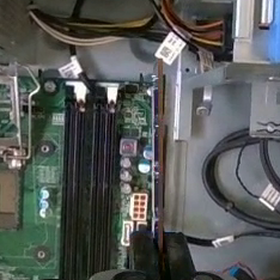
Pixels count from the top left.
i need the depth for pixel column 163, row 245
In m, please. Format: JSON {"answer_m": 0.162}
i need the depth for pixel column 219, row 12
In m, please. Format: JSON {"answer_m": 0.305}
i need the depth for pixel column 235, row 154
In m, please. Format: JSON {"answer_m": 0.353}
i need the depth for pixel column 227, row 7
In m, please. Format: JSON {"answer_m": 0.291}
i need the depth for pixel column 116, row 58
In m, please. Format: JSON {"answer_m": 0.337}
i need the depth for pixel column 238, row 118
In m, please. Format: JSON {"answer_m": 0.349}
